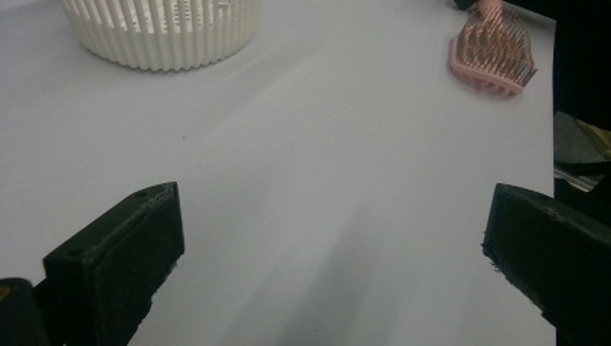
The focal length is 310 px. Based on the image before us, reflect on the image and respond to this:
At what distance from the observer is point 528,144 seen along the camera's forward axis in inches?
10.01

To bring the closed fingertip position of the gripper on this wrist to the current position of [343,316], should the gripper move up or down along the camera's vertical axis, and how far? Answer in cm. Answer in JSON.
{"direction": "down", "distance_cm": 5.8}

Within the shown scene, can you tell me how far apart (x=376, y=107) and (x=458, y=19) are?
0.251 meters

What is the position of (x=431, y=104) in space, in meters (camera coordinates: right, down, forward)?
(0.107, -0.058, 0.264)

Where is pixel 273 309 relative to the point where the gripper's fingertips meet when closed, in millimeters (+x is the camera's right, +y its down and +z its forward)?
(-24, 54, 27)

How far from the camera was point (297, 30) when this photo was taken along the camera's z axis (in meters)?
0.302

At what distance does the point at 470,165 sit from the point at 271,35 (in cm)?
20.3

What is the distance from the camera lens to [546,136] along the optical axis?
267 millimetres

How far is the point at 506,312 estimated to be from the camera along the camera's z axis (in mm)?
159

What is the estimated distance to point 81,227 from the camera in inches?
5.79

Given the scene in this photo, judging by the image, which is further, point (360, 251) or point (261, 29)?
point (261, 29)

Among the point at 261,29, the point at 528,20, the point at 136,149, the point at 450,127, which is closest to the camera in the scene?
the point at 136,149

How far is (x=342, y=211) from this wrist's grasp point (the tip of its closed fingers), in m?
0.069

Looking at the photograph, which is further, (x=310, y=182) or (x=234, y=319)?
(x=310, y=182)

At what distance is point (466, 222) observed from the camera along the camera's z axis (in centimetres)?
19.1

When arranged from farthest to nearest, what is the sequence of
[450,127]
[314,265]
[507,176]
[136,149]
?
[450,127], [507,176], [136,149], [314,265]

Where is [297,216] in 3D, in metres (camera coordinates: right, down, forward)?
(-0.004, 0.024, 0.172)

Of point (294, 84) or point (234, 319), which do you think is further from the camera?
point (294, 84)

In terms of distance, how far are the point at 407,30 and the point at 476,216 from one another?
0.240 metres

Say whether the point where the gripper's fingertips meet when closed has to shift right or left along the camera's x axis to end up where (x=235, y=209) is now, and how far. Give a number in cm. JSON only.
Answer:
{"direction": "left", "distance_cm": 4.7}

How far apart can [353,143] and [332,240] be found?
0.078 meters

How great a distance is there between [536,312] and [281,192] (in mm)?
149

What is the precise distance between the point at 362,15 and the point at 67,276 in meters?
0.370

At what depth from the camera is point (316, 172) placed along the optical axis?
194mm

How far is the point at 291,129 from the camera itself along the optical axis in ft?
0.705

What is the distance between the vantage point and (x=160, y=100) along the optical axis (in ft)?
0.684

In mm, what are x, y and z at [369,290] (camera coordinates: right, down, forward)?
(31, 58, 154)
